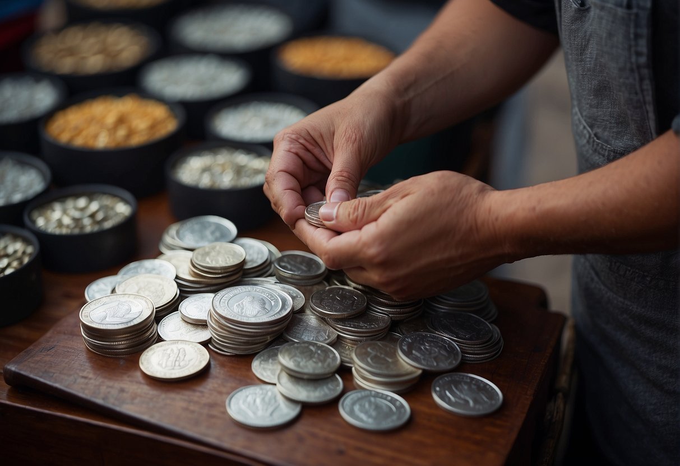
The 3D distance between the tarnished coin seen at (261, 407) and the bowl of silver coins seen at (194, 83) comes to 15.0 inches.
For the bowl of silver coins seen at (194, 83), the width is 3.6 inches.
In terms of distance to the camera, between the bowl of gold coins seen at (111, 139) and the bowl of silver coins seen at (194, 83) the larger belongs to the bowl of silver coins.
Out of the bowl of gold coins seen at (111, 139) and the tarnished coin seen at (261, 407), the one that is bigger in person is the bowl of gold coins.
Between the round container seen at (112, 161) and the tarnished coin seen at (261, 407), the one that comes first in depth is the tarnished coin.
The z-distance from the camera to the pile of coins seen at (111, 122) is 27.7 inches.
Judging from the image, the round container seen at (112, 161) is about 3.8 inches long.
